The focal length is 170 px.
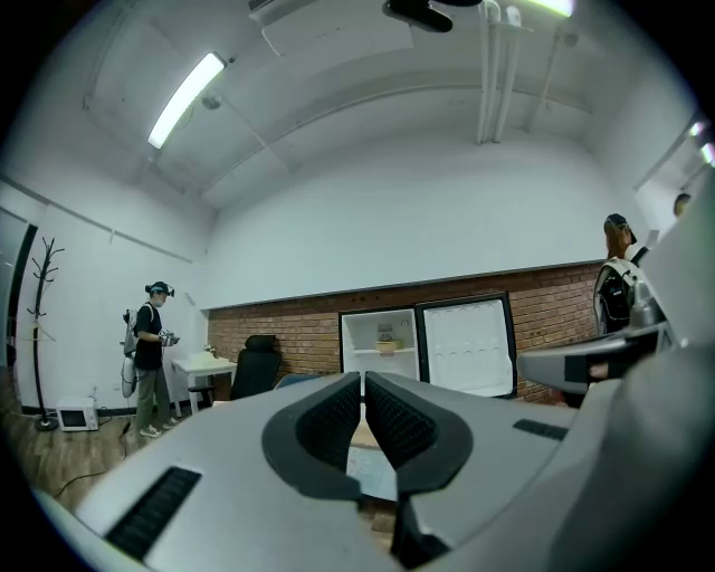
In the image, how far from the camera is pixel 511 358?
52.4cm

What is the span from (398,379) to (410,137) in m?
2.119

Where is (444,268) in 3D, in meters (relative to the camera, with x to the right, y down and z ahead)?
(0.555, -0.130, 1.036)

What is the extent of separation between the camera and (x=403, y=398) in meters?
0.071

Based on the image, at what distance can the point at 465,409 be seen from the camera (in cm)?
5.5

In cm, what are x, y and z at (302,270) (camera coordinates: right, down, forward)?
(-49.3, -15.2, 140.8)

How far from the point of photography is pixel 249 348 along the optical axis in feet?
4.588

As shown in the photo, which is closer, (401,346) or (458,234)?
(401,346)

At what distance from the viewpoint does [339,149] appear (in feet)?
5.358

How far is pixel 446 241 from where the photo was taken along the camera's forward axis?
41.92 inches

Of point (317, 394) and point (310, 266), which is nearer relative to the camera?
point (317, 394)

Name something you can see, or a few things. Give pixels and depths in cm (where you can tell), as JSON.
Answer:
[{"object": "black office chair", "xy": [254, 362], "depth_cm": 131.2}, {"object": "person", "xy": [148, 355]}, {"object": "brick wall", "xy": [291, 331], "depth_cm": 147.9}, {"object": "white desk", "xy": [213, 366], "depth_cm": 135.1}, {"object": "open fridge", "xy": [355, 335], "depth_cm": 100.2}, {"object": "pale yellowish container", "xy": [388, 346], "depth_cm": 81.1}]

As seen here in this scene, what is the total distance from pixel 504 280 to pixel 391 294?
82.9 centimetres

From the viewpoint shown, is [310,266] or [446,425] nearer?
[446,425]

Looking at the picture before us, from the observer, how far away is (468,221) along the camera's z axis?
40.83 inches

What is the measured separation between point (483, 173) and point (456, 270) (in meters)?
0.940

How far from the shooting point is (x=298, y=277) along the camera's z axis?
1.405 metres

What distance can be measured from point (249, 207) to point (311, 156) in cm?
107.5
